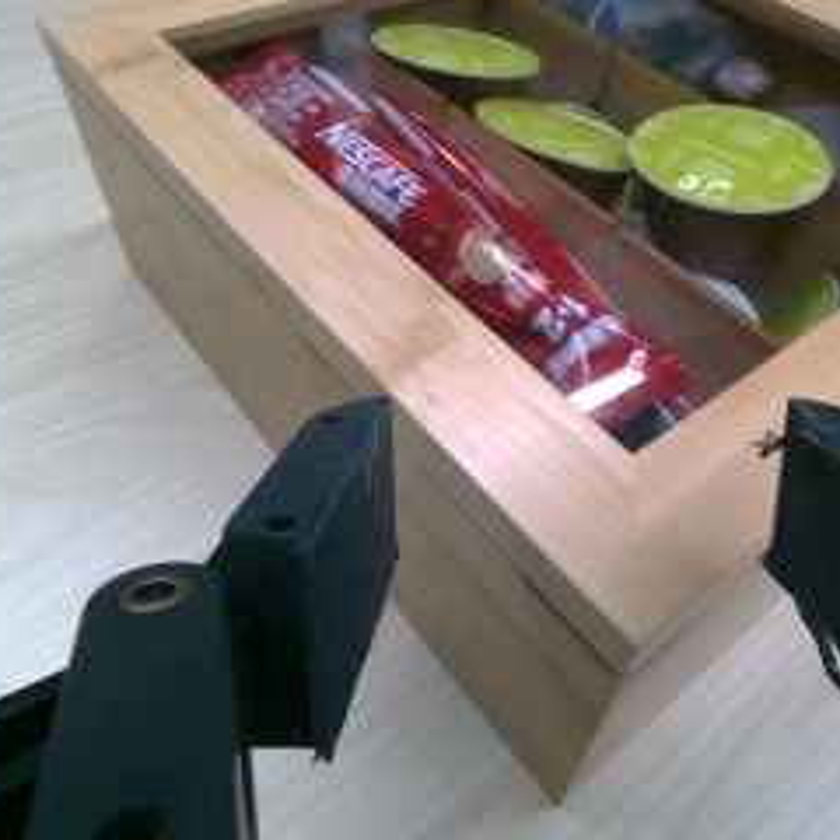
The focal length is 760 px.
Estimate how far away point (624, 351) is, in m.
0.156
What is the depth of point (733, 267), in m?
0.214
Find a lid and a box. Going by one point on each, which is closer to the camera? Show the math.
Lid: at (722, 155), depth ≈ 19.8 cm
Box: at (579, 589), depth ≈ 10.9 cm
Compare the depths: 10.9 < 19.8
Answer: box
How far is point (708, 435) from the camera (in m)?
0.129
